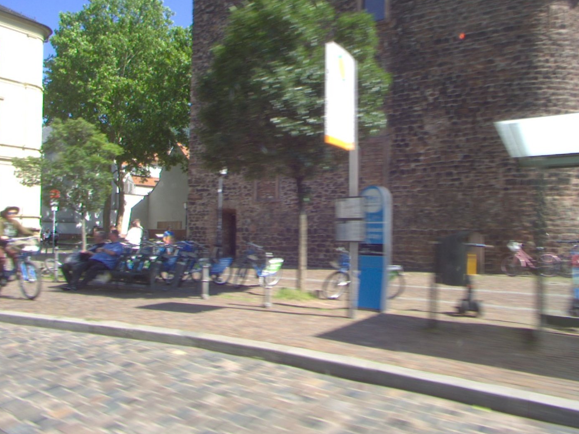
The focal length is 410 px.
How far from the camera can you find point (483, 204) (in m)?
14.1

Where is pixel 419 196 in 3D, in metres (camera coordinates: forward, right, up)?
(15.21, 4.92, 0.76)

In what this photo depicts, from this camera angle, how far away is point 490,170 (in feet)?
46.3

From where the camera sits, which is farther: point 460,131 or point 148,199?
point 148,199

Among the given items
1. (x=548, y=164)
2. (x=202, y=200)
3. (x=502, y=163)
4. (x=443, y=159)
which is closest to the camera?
(x=548, y=164)

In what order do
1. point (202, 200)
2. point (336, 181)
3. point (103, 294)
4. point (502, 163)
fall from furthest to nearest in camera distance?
point (202, 200)
point (336, 181)
point (502, 163)
point (103, 294)

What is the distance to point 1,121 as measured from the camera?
83.3ft

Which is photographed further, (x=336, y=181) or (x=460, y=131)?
(x=336, y=181)

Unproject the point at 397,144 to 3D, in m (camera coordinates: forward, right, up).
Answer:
(15.73, 4.23, 2.72)

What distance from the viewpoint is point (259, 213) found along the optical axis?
61.2ft

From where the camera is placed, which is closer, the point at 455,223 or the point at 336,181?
the point at 455,223

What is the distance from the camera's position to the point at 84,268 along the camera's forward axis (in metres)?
9.26

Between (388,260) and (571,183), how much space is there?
10.4 m

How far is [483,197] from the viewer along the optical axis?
14.2m

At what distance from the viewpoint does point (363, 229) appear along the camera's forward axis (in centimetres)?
601

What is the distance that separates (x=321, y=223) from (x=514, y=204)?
7282 millimetres

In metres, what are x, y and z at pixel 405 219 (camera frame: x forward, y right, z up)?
(15.45, 4.47, -0.07)

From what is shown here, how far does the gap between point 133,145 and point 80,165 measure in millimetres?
33349

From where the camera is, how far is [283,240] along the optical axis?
58.8 feet

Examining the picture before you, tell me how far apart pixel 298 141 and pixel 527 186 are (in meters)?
9.35

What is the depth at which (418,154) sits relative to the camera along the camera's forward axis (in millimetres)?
15320

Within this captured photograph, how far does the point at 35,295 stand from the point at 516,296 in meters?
10.1

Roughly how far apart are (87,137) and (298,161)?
30.6ft
